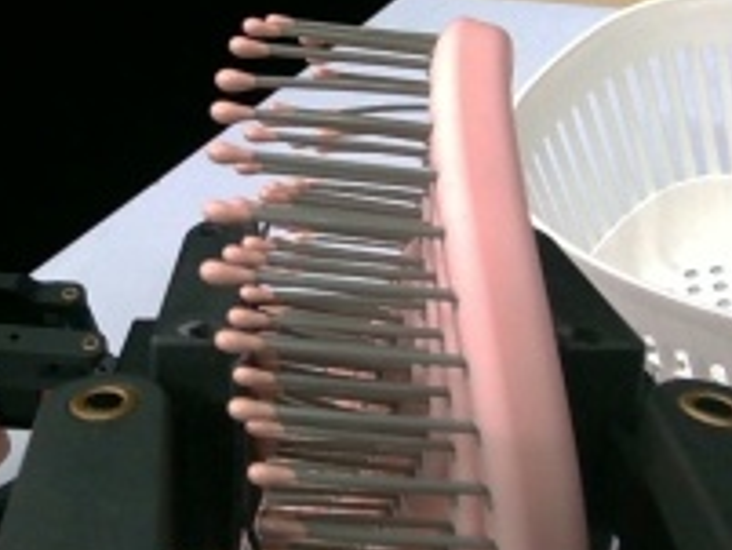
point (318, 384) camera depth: 0.075 metres.
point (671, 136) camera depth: 0.281 metres.
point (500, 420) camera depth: 0.068 metres.
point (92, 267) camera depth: 0.465 metres.
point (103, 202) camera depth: 1.060 metres.
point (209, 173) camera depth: 0.494 metres.
